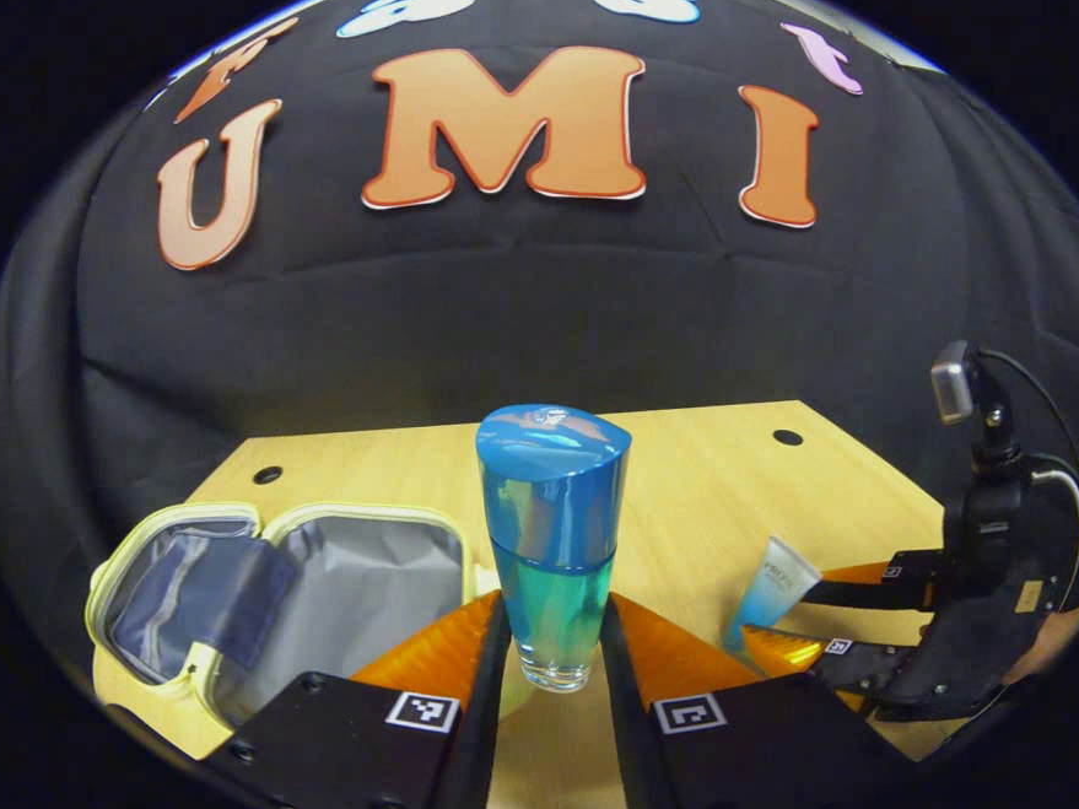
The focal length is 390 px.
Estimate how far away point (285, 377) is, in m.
0.570
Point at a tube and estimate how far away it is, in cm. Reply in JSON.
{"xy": [785, 580], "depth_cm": 22.0}
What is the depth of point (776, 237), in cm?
52.6
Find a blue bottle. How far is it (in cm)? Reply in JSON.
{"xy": [550, 451], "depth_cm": 9.2}
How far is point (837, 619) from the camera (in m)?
0.284
